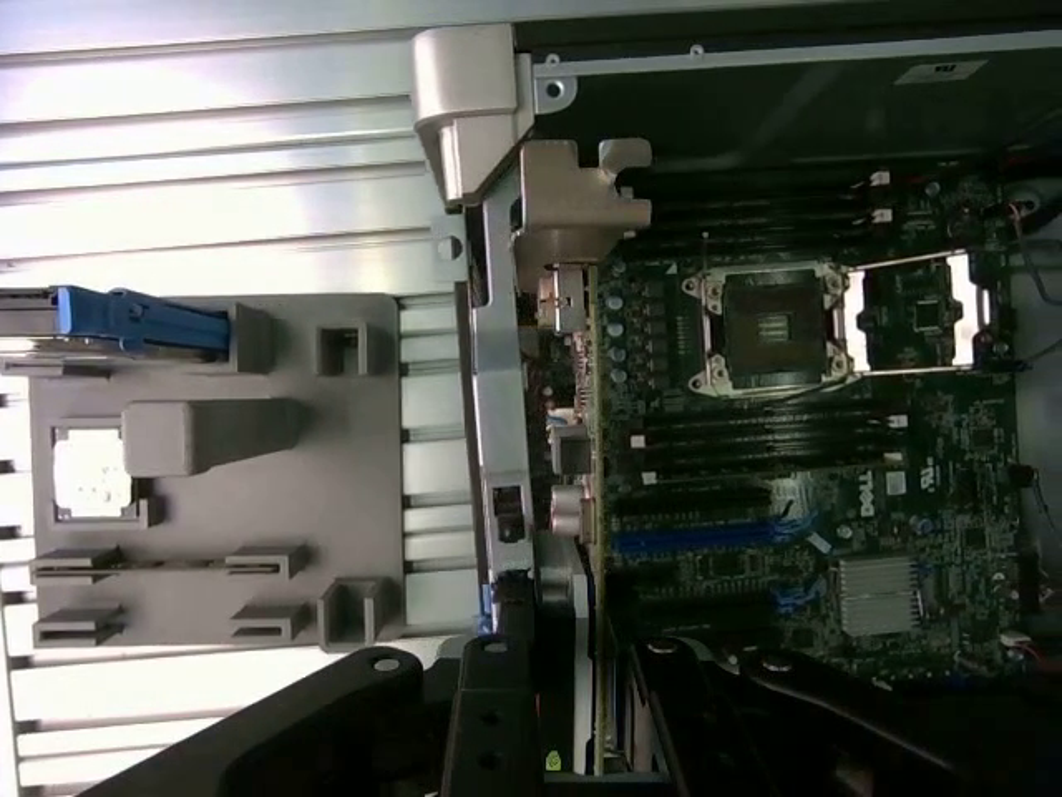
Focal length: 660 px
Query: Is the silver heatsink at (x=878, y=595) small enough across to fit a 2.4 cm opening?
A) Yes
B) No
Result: B)
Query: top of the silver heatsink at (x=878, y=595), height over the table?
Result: 1.5 cm
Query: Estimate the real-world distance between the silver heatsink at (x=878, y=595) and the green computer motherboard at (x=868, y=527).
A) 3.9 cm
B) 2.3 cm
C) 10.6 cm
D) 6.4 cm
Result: A)
